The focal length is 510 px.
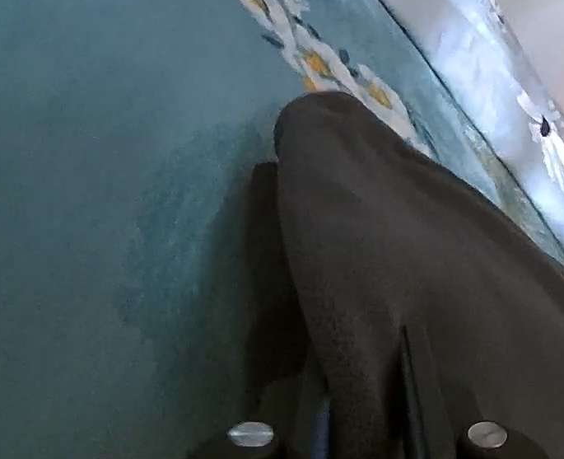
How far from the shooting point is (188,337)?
0.611 ft

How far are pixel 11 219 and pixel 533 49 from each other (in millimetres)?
1889

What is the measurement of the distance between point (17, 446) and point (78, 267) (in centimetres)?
6.4

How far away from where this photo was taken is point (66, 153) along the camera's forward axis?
0.585 feet

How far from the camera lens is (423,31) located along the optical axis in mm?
580

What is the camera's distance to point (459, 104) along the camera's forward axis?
0.621 m

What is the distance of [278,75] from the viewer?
312 millimetres

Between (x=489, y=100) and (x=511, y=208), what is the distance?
0.154 meters

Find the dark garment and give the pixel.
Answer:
(431, 281)

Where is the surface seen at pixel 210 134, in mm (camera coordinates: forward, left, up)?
(242, 35, 45)

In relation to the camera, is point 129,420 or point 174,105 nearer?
point 129,420

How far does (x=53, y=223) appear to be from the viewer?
16.5cm

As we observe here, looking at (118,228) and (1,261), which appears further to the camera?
(118,228)

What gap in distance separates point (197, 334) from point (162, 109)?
0.103 metres

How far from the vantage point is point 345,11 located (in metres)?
0.454

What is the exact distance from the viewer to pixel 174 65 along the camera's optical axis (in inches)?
9.56

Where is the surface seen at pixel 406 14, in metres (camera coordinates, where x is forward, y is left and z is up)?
(0.569, -0.146, 0.261)

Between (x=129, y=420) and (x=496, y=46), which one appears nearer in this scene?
(x=129, y=420)
